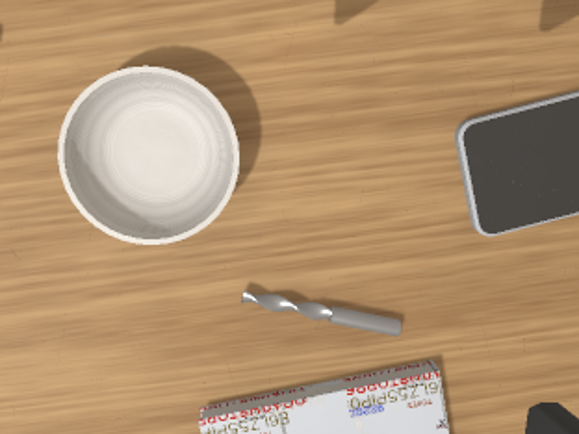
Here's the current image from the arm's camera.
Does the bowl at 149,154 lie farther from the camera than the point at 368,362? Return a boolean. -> False
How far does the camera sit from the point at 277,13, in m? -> 0.264 metres from the camera.
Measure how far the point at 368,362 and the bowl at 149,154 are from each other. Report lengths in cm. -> About 18.1 centimetres.
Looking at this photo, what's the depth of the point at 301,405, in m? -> Estimated at 0.311 metres.
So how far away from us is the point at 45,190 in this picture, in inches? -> 10.9 inches.
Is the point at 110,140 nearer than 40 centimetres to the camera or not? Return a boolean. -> True
